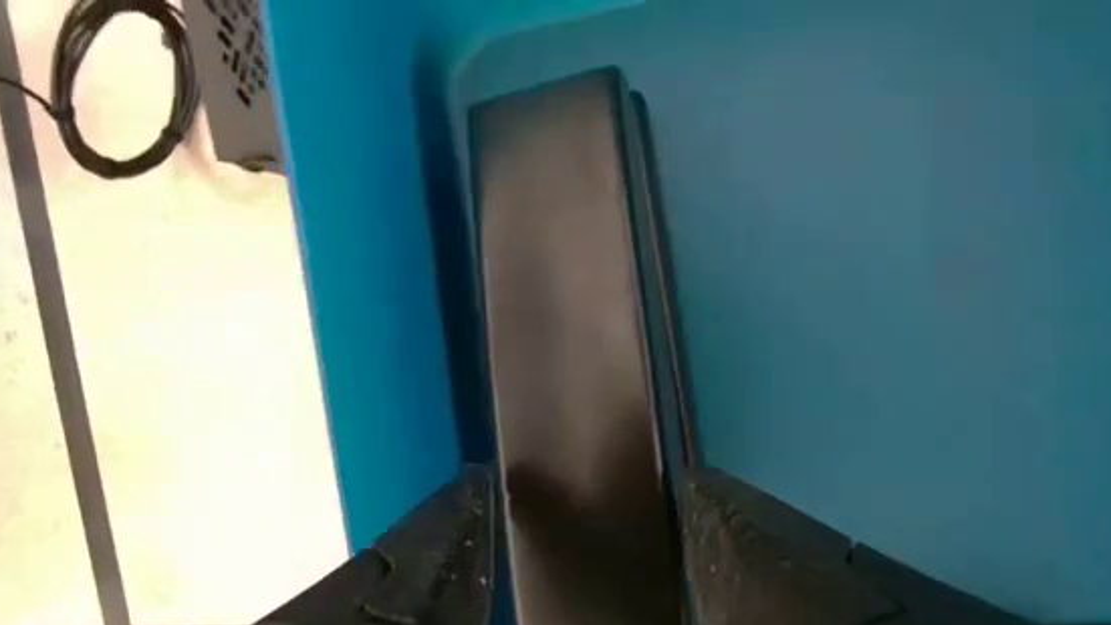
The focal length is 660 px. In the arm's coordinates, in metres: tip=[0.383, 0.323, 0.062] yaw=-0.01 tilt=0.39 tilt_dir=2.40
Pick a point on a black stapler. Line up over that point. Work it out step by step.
Black stapler: pixel (575, 345)
Going straight down, the gripper lands at: (592, 470)
Error right in the image ≈ -0.004 m
Error up in the image ≈ 0.022 m
Image right, in the arm's axes = (cos(yaw), sin(yaw)) = (cos(-0.01), sin(-0.01)) = (1.000, -0.010)
Image up, in the arm's axes = (-sin(yaw), cos(yaw)) = (0.010, 1.000)
Move = error right * image right + error up * image up = -0.004 * (1.000, -0.010) + 0.022 * (0.010, 1.000) = (-0.004, 0.022) m
Goal = tip + move = (0.383, 0.323) + (-0.004, 0.022) = (0.379, 0.345) m
Length of the move = sqrt((-0.004)^2 + 0.022^2) = 0.022 m
Lined up before the move (within 0.02 m)? 0.022 >= 0.02, so no
